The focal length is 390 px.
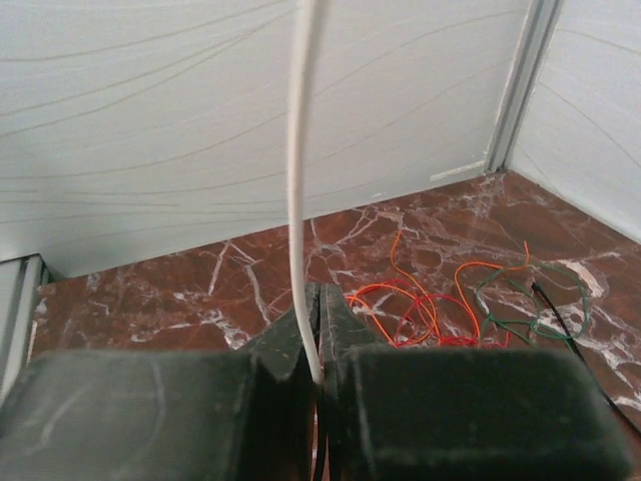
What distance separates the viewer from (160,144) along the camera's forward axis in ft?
1.49

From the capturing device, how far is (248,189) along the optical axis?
0.54m

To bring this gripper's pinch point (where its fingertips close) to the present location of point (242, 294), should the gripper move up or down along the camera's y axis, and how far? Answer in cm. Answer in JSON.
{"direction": "down", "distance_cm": 3.7}

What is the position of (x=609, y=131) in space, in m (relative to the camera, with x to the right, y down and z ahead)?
(0.393, -0.153, 0.534)

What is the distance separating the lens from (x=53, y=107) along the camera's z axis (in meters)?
0.39

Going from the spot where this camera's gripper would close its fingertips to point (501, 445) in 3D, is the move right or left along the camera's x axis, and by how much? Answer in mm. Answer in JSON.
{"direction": "right", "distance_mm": 19}

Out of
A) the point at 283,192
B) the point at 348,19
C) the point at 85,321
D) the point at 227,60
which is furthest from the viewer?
the point at 283,192

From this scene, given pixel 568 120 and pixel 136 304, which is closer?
pixel 136 304

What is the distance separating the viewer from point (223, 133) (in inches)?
18.82

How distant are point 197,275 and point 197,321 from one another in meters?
0.07

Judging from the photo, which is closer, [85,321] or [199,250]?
[85,321]

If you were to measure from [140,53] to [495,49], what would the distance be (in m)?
0.49

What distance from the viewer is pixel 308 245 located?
0.49 m

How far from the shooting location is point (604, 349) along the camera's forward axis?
375 millimetres

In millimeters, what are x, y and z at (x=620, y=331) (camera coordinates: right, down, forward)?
(300, 88, 392)

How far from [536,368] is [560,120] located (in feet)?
2.26

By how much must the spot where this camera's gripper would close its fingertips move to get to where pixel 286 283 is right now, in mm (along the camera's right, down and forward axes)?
(-35, 26, 293)

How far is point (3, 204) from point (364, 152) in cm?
45.0

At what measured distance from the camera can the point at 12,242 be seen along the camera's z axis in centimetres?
44.8

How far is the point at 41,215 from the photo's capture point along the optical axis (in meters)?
0.45

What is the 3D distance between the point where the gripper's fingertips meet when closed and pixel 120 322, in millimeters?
322

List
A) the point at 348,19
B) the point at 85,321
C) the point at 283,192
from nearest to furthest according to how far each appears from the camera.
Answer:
the point at 85,321, the point at 348,19, the point at 283,192

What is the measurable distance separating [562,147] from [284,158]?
0.43m

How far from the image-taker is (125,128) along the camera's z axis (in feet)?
1.41

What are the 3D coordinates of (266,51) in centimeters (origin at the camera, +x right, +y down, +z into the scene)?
(-6.4, -21.8, 44.4)

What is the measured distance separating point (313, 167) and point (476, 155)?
315 mm
